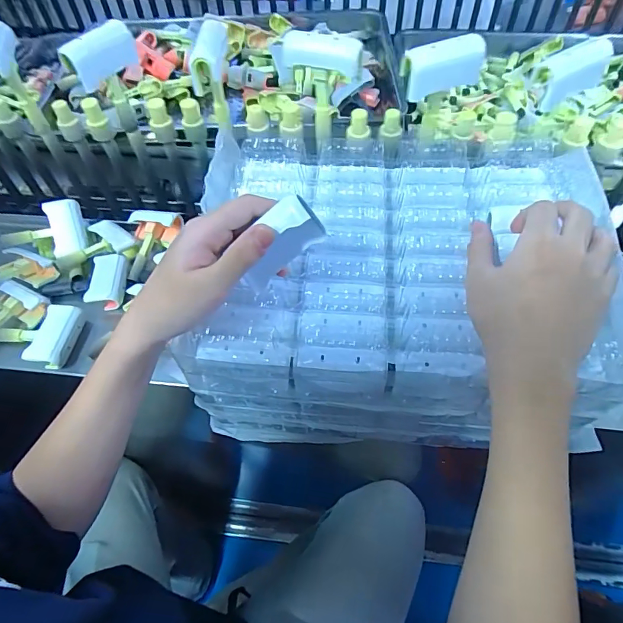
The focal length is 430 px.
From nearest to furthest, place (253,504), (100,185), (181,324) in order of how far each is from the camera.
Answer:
1. (181,324)
2. (100,185)
3. (253,504)

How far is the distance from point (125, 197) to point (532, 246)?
0.556 m

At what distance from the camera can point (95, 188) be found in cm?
61.4

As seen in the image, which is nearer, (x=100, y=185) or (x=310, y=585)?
(x=310, y=585)

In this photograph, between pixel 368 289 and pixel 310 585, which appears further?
pixel 310 585

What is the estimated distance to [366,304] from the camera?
1.216ft

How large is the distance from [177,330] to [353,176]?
262 mm

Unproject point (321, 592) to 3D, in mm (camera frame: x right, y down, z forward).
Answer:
(12, 354, 541)

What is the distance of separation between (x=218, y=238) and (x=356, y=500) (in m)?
0.516

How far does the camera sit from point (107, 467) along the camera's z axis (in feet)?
1.202

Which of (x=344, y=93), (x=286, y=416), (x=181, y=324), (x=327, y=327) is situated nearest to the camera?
(x=181, y=324)

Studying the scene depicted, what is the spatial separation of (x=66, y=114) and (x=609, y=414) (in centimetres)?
60.6

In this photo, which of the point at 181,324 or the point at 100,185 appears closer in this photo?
the point at 181,324

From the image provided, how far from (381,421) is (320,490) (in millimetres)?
841

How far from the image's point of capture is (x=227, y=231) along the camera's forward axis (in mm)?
308

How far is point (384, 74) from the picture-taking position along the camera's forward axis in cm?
71.6

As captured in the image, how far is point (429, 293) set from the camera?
0.365m

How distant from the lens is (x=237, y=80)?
2.268 ft

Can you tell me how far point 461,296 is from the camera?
359mm

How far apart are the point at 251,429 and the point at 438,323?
22.9 centimetres

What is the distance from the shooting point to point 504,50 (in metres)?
0.843

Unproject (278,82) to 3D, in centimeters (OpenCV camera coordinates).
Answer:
(-5.5, -38.4, 71.9)

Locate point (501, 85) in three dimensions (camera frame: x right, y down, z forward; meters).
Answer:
(0.349, -0.415, 0.790)
